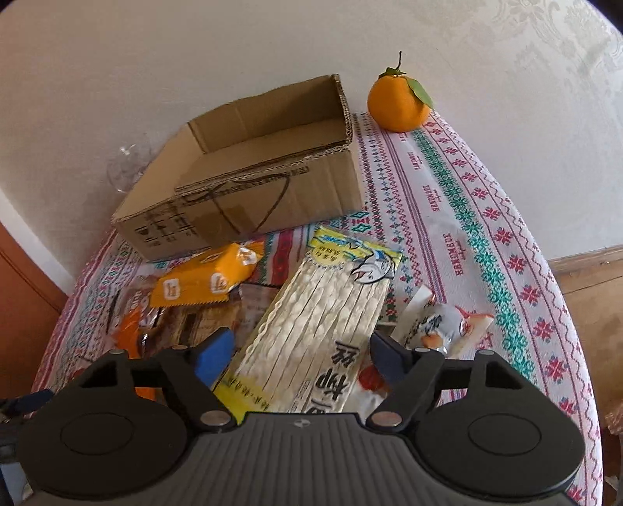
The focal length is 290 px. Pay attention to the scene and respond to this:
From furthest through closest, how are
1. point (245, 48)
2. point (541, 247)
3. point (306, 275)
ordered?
point (541, 247), point (245, 48), point (306, 275)

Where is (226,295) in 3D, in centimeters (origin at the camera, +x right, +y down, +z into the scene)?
(-4.8, 1.7, 17.6)

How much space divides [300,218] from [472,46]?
40.2 centimetres

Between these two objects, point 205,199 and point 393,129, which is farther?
point 393,129

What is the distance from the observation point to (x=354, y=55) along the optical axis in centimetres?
33.6

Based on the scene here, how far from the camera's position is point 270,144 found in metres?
0.385

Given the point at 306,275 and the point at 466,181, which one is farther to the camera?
the point at 466,181

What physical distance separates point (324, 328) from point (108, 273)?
0.315m

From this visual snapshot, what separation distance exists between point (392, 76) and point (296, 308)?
31.6 cm

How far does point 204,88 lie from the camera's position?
37.9 cm

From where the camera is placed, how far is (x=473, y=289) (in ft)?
0.556

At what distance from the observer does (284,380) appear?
13.7 centimetres

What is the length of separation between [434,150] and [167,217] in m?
0.293

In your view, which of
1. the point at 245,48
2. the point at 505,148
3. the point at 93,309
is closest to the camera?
the point at 93,309

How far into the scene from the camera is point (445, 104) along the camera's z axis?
37.5cm

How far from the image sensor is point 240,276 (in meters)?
0.205

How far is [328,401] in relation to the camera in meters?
0.127

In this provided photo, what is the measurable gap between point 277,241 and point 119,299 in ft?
0.531

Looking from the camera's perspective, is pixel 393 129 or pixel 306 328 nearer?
pixel 306 328

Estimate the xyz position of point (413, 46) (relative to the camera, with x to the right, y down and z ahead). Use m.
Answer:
(0.163, -0.328, 0.311)

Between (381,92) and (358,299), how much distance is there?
281mm

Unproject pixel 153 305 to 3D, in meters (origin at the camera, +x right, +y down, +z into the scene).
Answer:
(-0.112, 0.028, 0.196)

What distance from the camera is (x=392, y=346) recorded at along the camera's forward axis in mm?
107
